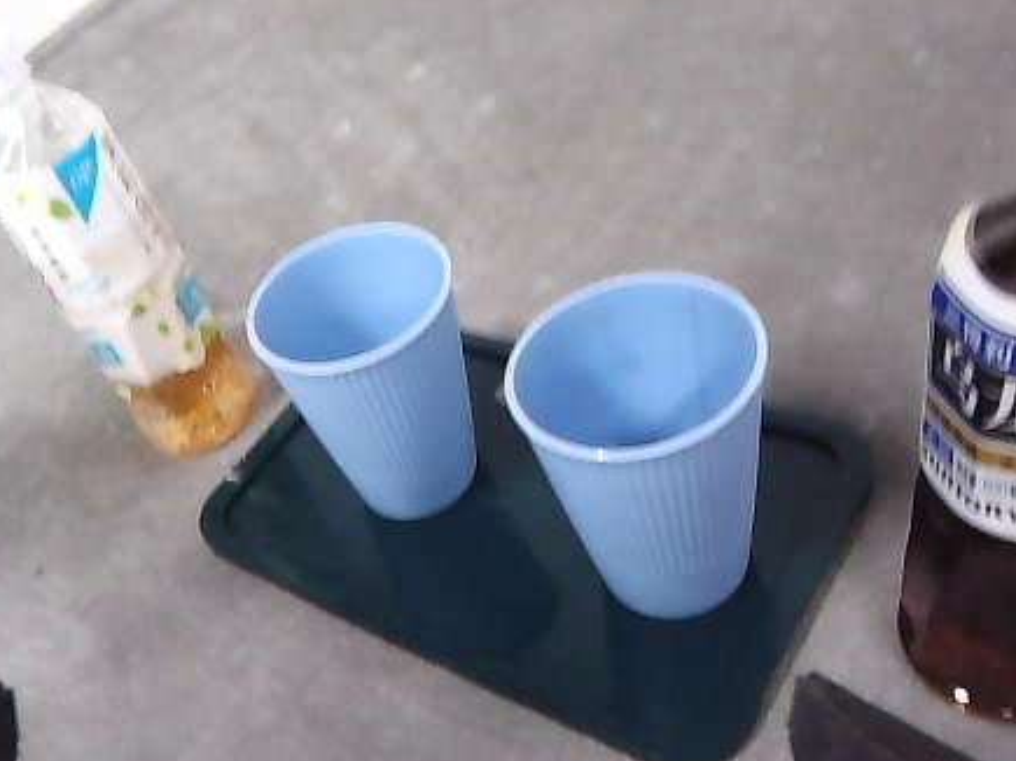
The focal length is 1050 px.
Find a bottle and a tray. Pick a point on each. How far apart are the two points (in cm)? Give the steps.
Bottle: at (47, 164), depth ≈ 41.9 cm
Tray: at (484, 589), depth ≈ 43.0 cm
Offset across the image ≈ 24.3 cm
Depth offset = 43.0 - 41.9 = 1.1 cm
Straight-line distance = √(offset across the image² + depth offset²) = √(24.3² + 1.1²) = 24.3 cm
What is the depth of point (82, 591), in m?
0.501
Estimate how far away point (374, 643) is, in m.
0.433
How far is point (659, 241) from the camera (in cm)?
54.3
